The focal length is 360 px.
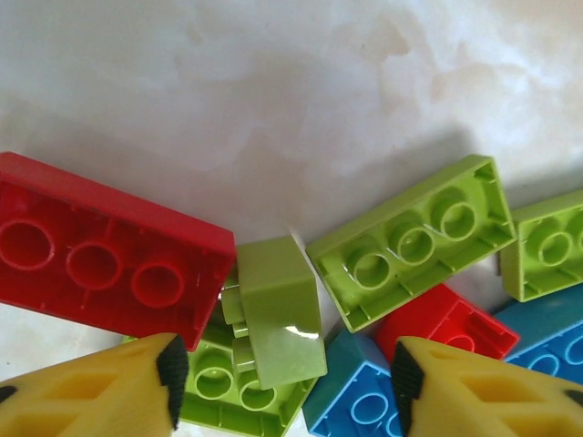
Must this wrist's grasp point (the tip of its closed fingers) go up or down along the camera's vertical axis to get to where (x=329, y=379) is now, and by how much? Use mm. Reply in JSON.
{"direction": "down", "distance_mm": 19}

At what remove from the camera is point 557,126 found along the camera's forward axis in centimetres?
12.4

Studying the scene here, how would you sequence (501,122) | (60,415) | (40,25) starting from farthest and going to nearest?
(501,122)
(40,25)
(60,415)

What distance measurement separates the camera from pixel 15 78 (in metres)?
0.093

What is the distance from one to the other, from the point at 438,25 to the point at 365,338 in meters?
0.106

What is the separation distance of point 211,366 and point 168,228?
0.171 ft

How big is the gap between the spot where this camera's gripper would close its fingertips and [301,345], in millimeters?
6

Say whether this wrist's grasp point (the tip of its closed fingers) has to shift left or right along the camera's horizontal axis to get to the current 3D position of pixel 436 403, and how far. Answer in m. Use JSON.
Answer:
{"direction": "right", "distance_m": 0.028}

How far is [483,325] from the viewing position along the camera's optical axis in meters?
0.118

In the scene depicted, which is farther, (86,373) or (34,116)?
(34,116)

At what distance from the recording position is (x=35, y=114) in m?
0.096

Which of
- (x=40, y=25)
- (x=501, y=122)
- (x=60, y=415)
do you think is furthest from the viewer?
(x=501, y=122)

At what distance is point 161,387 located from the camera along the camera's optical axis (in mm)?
78

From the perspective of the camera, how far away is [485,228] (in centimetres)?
12.2

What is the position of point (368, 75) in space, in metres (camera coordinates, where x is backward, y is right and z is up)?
(-0.108, 0.025, 0.044)

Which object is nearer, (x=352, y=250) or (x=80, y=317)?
(x=80, y=317)

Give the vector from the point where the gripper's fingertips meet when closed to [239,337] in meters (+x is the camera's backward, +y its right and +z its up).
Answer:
(-0.008, -0.014, 0.001)

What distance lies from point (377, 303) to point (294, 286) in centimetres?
4.3

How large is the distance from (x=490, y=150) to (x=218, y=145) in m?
0.092

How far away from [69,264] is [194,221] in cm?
3.3

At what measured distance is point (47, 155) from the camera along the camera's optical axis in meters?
0.100

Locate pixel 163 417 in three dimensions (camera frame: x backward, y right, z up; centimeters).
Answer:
(-7.9, -2.7, -4.4)

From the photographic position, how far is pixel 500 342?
11.9 centimetres

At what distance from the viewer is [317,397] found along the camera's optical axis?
0.397 feet

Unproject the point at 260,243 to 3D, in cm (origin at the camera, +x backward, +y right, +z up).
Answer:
(-11.6, -0.8, -0.7)
